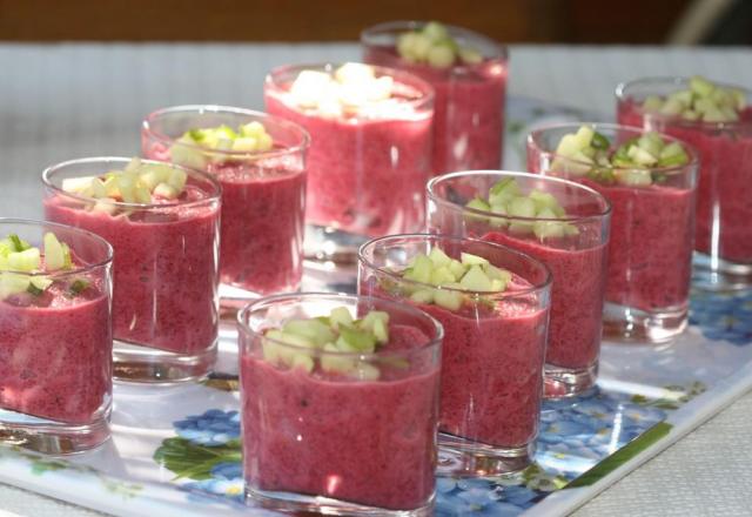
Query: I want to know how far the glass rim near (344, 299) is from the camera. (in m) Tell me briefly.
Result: Depth: 0.728 meters.
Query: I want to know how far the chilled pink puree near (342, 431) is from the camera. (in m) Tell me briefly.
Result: Depth: 0.696 meters.
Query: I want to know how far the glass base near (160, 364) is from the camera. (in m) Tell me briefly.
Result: Depth: 0.813 meters.
